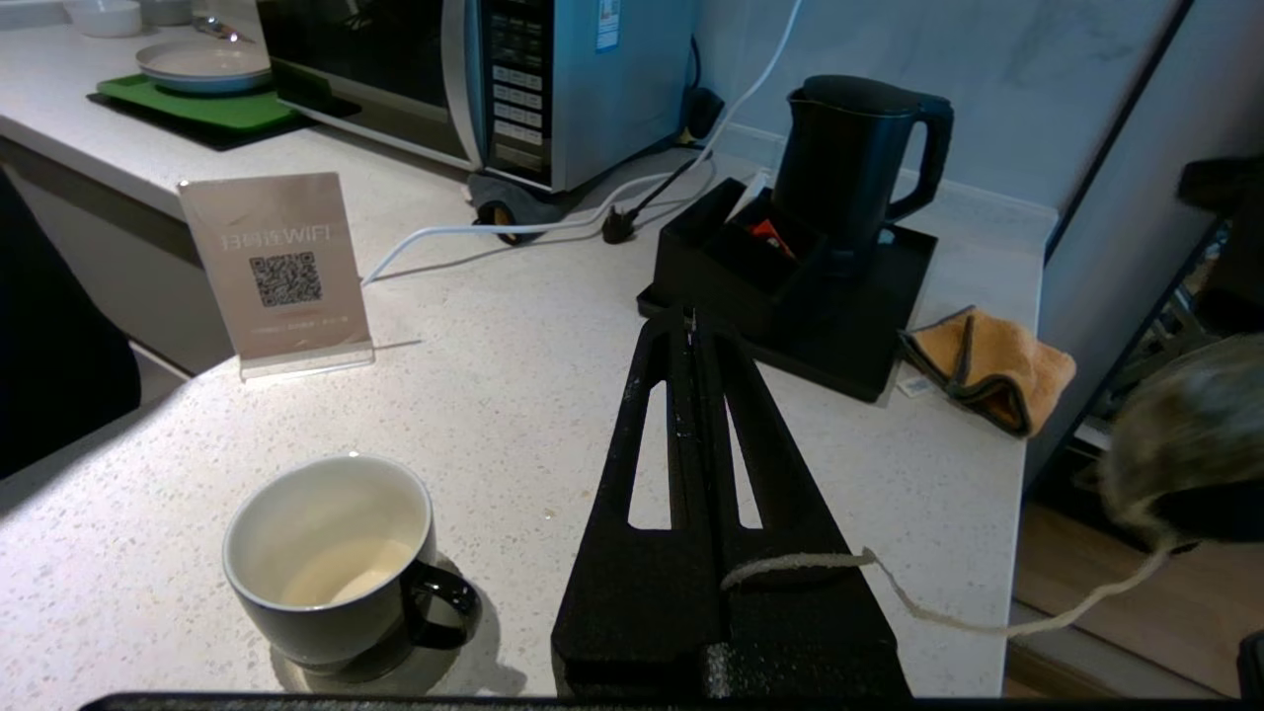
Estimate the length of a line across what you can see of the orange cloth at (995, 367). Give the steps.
Physical size ~ 12.7 cm
Opposite edges: (927, 326), (1055, 404)
Size in pixels = sqrt((1055 - 927)**2 + (404 - 326)**2) = 150 px
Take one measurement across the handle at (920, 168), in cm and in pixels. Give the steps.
Physical size ~ 12.7 cm
Opposite edges: (908, 213), (941, 98)
Size in pixels = sqrt((941 - 908)**2 + (213 - 98)**2) = 120 px
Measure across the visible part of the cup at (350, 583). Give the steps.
Physical size ~ 11.4 cm
Opposite edges: (294, 468), (392, 668)
Size in pixels = sqrt((392 - 294)**2 + (668 - 468)**2) = 223 px
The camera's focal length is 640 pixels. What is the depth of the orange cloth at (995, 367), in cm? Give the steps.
Distance = focal length * physical size / size in pixels = 640 * 12.7 / 150 = 54.2 cm
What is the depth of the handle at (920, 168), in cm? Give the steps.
Distance = focal length * physical size / size in pixels = 640 * 12.7 / 120 = 67.7 cm
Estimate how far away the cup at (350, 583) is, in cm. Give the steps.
Distance = focal length * physical size / size in pixels = 640 * 11.4 / 223 = 32.7 cm
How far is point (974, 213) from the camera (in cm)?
83.3
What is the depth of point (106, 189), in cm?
78.3
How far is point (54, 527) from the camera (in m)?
0.379
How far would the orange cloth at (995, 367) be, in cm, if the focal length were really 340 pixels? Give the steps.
Distance = focal length * physical size / size in pixels = 340 * 12.7 / 150 = 28.8 cm
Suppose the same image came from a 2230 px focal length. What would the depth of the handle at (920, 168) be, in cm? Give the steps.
Distance = focal length * physical size / size in pixels = 2230 * 12.7 / 120 = 236.0 cm
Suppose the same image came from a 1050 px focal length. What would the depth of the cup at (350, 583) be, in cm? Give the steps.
Distance = focal length * physical size / size in pixels = 1050 * 11.4 / 223 = 53.7 cm
